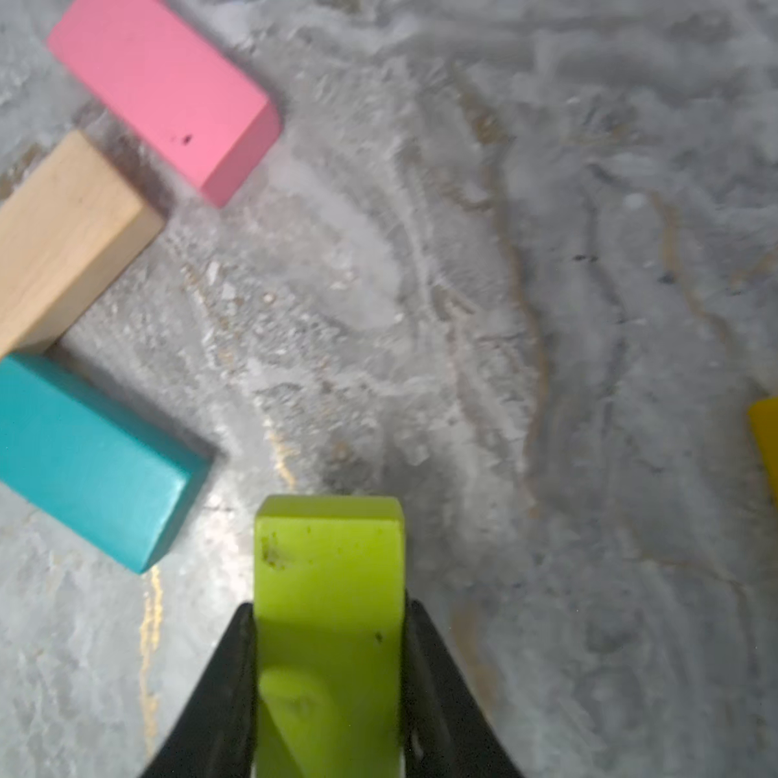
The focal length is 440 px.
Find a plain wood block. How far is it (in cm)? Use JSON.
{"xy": [45, 247], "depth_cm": 11.5}
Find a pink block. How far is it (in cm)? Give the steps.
Position in the image: (165, 95)
Edges: (127, 125), (207, 40)
Size in pixels = √((207 - 127)² + (125 - 40)²) = 117 px
Actual size ≈ 2.9 cm
Depth = focal length · actual size / size in pixels = 440 · 2.9 / 117 = 10.9 cm
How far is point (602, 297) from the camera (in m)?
0.12
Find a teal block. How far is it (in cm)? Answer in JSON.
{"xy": [87, 458], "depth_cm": 11.2}
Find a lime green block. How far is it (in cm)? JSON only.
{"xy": [330, 559], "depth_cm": 7.7}
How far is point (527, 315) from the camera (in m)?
0.12
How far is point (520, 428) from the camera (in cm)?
11.6
